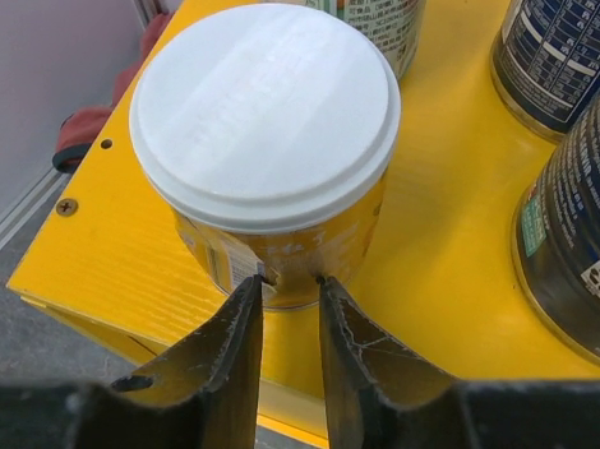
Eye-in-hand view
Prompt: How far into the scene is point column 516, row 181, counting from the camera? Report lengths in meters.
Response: Looks like 0.190 m.

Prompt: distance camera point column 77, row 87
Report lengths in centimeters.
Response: 67.0 cm, roughly.

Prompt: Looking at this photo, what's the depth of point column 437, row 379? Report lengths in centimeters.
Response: About 7.6 cm.

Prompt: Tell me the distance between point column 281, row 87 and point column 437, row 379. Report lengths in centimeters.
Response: Around 7.2 cm, point to point.

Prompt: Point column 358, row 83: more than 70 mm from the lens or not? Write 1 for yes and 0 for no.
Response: 1

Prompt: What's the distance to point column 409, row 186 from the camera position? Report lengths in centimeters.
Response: Depth: 19.1 cm.

